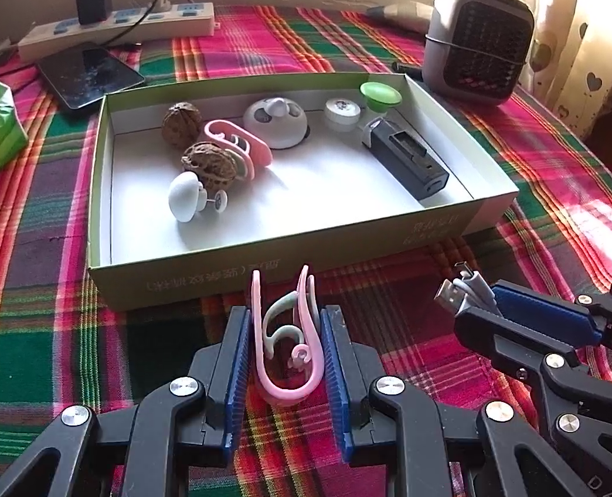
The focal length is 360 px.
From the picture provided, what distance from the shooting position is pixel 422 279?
19.0 centimetres

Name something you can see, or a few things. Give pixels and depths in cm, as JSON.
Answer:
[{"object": "black battery holder", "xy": [408, 158], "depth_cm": 22.3}, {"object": "small grey heater", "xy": [479, 38], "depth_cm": 28.0}, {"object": "white round case", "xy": [343, 113], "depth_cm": 24.4}, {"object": "shallow green box", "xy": [283, 272], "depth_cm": 16.7}, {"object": "pink clip", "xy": [285, 384], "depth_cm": 11.6}, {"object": "white knob", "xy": [189, 196], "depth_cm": 17.2}]

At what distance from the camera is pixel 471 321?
5.22 inches

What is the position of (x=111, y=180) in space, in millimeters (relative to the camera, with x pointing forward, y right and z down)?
(196, -119, -41)

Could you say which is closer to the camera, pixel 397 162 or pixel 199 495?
pixel 199 495

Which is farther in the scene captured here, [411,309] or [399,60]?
[399,60]

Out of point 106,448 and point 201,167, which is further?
point 201,167

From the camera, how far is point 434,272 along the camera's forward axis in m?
0.194

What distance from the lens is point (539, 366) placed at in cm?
10.3

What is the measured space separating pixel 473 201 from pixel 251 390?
0.486ft

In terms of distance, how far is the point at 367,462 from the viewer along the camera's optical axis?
70 mm

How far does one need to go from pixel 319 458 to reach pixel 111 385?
9.1 centimetres

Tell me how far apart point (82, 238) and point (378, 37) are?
45.5 cm

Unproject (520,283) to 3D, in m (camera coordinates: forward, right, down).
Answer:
(0.201, 0.137, 0.024)

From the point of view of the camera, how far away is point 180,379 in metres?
0.081

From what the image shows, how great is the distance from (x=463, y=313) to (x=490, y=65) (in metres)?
0.298

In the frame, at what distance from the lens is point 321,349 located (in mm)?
112

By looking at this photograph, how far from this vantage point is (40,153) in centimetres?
20.3
